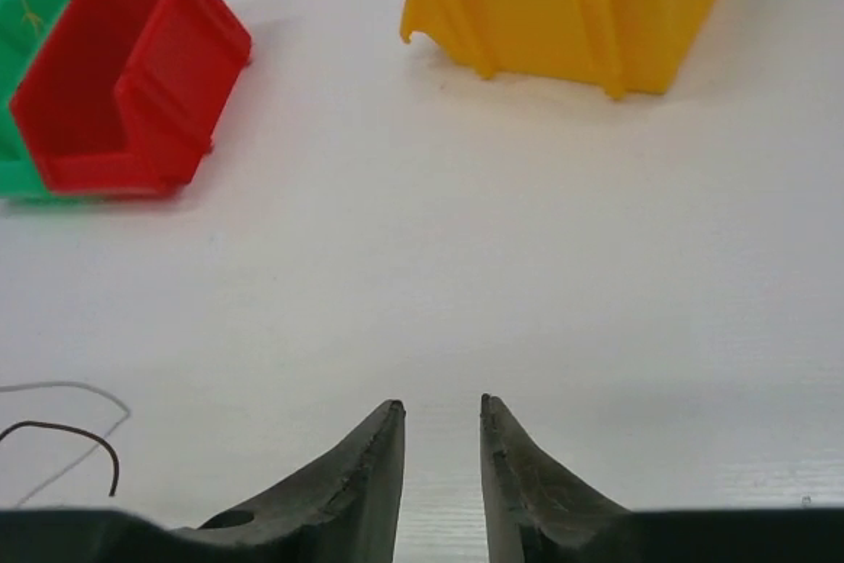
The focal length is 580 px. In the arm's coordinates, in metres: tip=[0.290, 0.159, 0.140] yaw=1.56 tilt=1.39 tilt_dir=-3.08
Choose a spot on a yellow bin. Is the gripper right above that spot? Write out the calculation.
Yellow bin: at (621, 38)
Where the gripper would land: (551, 506)
Error right in the image ≈ 0.068 m
Error up in the image ≈ 0.208 m
Image right, in the arm's axes = (cos(yaw), sin(yaw)) = (cos(1.56), sin(1.56)) = (0.011, 1.000)
Image up, in the arm's axes = (-sin(yaw), cos(yaw)) = (-1.000, 0.011)
Move = error right × image right + error up × image up = 0.068 × (0.011, 1.000) + 0.208 × (-1.000, 0.011) = (-0.207, 0.070) m
Target = tip + move = (0.290, 0.159) + (-0.207, 0.070) = (0.083, 0.229) m
Distance to move = √((-0.207)² + 0.070²) = 0.219 m
Lined up (within 0.02 m)? 0.219 ≥ 0.02, so no
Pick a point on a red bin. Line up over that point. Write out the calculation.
Red bin: at (118, 103)
Where the gripper would land: (551, 506)
Error right in the image ≈ -0.239 m
Error up in the image ≈ 0.256 m
Image right, in the arm's axes = (cos(yaw), sin(yaw)) = (cos(1.56), sin(1.56)) = (0.011, 1.000)
Image up, in the arm's axes = (-sin(yaw), cos(yaw)) = (-1.000, 0.011)
Move = error right × image right + error up × image up = -0.239 × (0.011, 1.000) + 0.256 × (-1.000, 0.011) = (-0.259, -0.236) m
Target = tip + move = (0.290, 0.159) + (-0.259, -0.236) = (0.031, -0.077) m
Distance to move = √((-0.259)² + (-0.236)²) = 0.350 m
Lined up before the move (within 0.02 m)? 0.350 ≥ 0.02, so no
